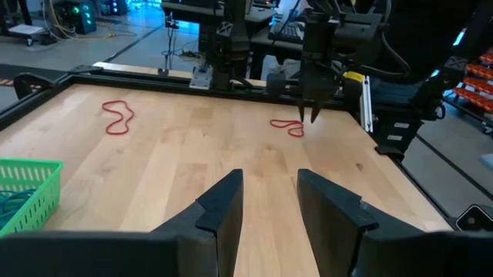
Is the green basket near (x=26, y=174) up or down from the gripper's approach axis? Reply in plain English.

The gripper should go down.

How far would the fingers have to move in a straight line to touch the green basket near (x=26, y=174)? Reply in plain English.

approx 32.8cm

